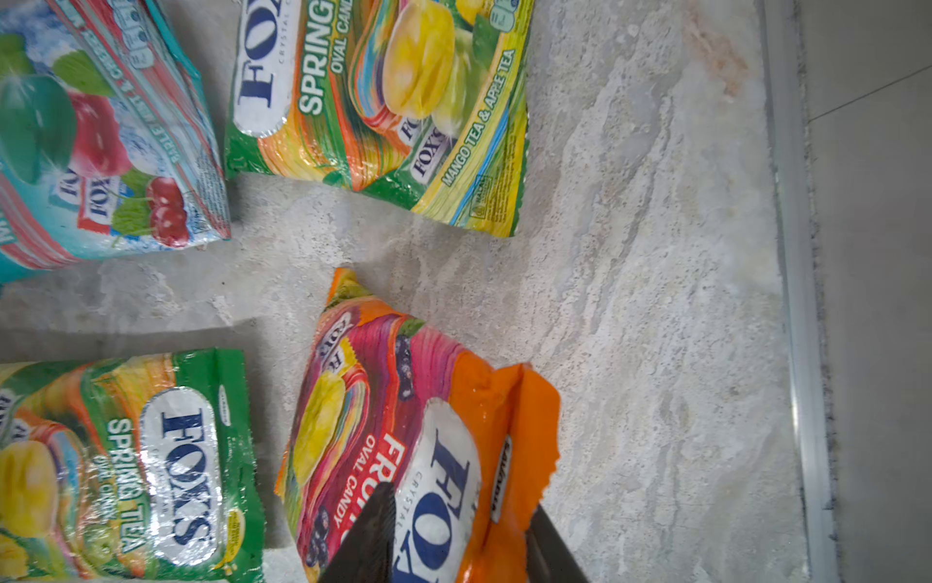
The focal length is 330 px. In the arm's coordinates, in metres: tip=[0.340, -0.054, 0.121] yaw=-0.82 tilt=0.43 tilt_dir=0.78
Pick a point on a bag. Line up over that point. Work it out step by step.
Bag: pixel (127, 462)
Where the gripper would land: (445, 502)
Offset right in the image ≈ -0.177 m
Offset up in the image ≈ -0.027 m, ignoring height (the point only appears above the landing spot because of the viewpoint)
Image right, in the arm's axes = (cos(yaw), sin(yaw)) = (cos(-0.82), sin(-0.82)) = (0.682, -0.731)
Image up, in the arm's axes = (-sin(yaw), cos(yaw)) = (0.731, 0.682)
Move = offset right × image right + offset up × image up = -0.177 × (0.682, -0.731) + (-0.027) × (0.731, 0.682) = (-0.140, 0.111) m
Goal = tip + move = (0.340, -0.054) + (-0.140, 0.111) = (0.200, 0.057) m
Distance to move = √((-0.140)² + 0.111²) = 0.179 m
Already lined up (within 0.02 m)? 0.179 ≥ 0.02, so no
